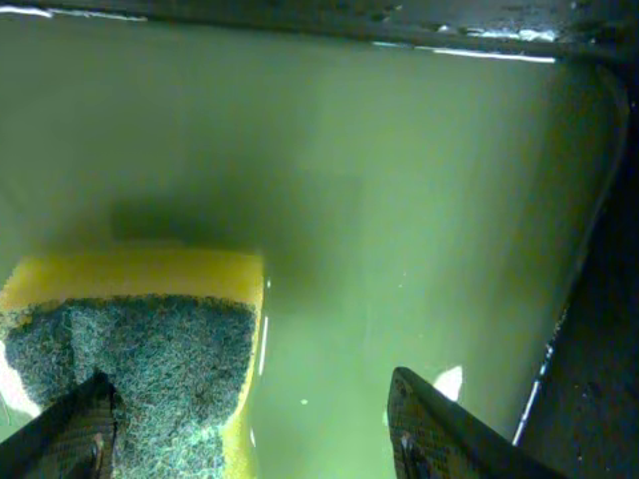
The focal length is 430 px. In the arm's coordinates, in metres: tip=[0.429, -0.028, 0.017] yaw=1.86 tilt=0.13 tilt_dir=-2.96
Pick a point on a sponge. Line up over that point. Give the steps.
Sponge: at (141, 334)
Going straight down, the gripper lands at: (251, 393)
Error right in the picture ≈ -0.022 m
Error up in the picture ≈ 0.017 m
Picture right, in the arm's axes = (cos(yaw), sin(yaw)) = (cos(1.86), sin(1.86)) = (-0.285, 0.958)
Picture up, in the arm's axes = (-sin(yaw), cos(yaw)) = (-0.958, -0.285)
Move = error right × picture right + error up × picture up = -0.022 × (-0.285, 0.958) + 0.017 × (-0.958, -0.285) = (-0.010, -0.026) m
Goal = tip + move = (0.429, -0.028) + (-0.010, -0.026) = (0.419, -0.054) m
Length of the move = √((-0.010)² + (-0.026)²) = 0.028 m
Already lined up (within 0.02 m)? 0.028 ≥ 0.02, so no
